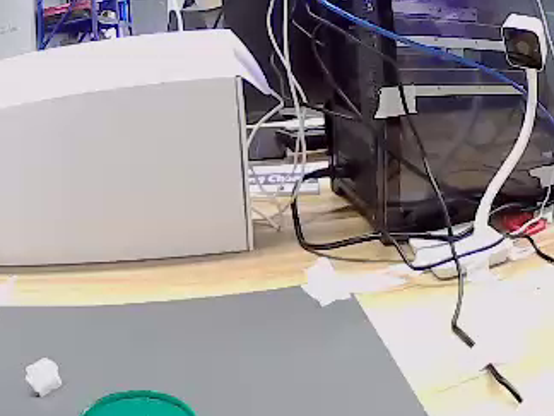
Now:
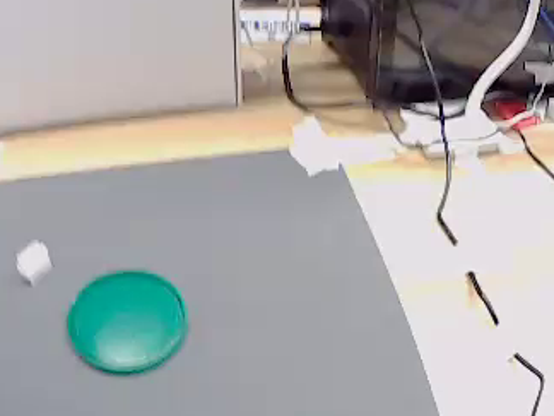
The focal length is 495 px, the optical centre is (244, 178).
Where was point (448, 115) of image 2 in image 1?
[458, 236]
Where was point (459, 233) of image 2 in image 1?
[475, 336]
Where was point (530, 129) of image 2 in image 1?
[539, 233]
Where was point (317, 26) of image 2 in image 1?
[325, 172]
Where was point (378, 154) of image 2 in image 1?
[390, 283]
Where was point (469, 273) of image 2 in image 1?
[488, 365]
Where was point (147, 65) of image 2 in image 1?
[158, 208]
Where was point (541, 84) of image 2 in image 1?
[546, 187]
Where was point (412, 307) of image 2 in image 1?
[432, 405]
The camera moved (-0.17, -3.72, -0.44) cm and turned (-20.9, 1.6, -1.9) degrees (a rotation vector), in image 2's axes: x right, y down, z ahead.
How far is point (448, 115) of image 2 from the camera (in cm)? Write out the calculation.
In image 1: (458, 236)
Lens distortion: too large to triangulate
Estimated depth ≈ 48.3 cm
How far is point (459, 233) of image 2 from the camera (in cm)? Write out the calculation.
In image 1: (475, 336)
Lens distortion: too large to triangulate
Estimated depth ≈ 36.2 cm
